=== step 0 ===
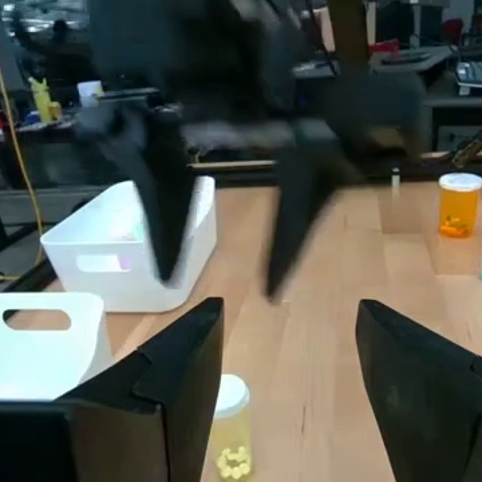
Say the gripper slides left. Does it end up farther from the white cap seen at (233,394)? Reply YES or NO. NO
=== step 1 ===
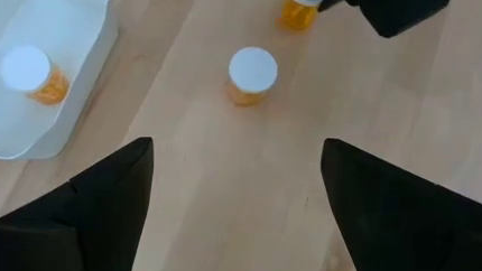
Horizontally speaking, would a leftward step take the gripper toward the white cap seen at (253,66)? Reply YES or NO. NO
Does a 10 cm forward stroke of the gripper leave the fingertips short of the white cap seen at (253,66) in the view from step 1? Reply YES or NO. YES
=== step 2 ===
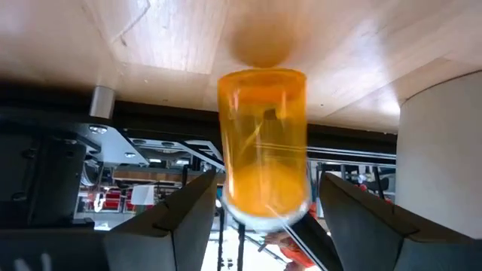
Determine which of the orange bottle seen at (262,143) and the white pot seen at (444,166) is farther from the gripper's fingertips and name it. the white pot
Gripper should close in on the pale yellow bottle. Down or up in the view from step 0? down
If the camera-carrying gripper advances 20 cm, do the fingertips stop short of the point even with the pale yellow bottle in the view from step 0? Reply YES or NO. NO
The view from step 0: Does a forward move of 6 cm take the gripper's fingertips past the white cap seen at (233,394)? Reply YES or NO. NO
